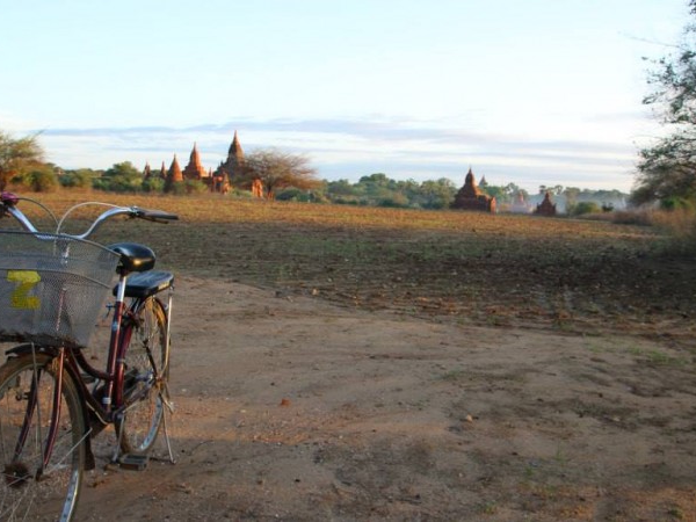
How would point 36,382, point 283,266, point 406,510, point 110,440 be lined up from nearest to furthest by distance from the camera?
point 36,382, point 406,510, point 110,440, point 283,266

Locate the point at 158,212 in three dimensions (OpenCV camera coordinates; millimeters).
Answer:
(-846, -215, 3374)

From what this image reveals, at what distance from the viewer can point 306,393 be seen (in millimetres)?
4873

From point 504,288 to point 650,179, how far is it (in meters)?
6.39

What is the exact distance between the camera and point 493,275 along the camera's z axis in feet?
41.1

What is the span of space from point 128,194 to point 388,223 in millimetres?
29035

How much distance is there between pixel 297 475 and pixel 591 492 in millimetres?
1365

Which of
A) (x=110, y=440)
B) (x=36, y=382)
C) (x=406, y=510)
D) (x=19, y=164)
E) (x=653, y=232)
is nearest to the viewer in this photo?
(x=36, y=382)

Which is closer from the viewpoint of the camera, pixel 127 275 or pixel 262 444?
pixel 127 275

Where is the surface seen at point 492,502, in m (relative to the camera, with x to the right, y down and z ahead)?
(0.64, 1.07, 3.38)

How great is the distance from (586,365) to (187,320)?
352 cm

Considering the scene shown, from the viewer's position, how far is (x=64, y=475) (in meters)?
2.96

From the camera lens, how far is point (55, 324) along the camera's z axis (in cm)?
254

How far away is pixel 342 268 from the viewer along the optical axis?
492 inches

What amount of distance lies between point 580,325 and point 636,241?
59.7 ft

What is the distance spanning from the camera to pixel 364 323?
7.39m

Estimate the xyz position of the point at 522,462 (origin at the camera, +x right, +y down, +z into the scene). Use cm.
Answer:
(88, 102, 388)

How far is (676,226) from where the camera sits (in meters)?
20.1

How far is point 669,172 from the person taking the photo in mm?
14666

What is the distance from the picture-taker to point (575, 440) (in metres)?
4.23

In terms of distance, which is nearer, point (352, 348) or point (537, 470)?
point (537, 470)

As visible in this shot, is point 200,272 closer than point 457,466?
No

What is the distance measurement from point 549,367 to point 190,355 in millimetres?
2711
